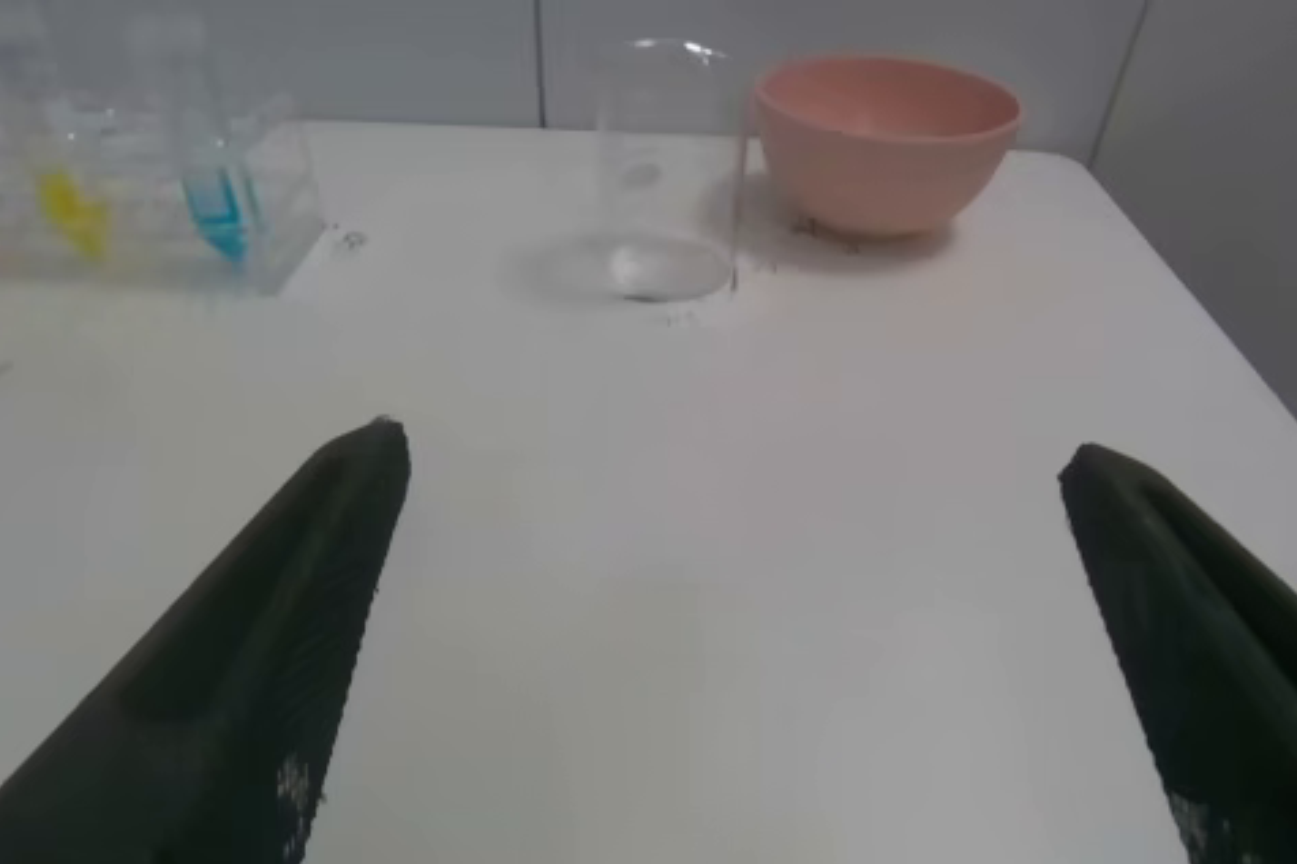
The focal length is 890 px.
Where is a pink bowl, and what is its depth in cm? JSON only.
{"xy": [900, 110], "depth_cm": 55.1}
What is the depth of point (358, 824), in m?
0.240
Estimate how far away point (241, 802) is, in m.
0.075
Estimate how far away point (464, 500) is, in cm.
33.9
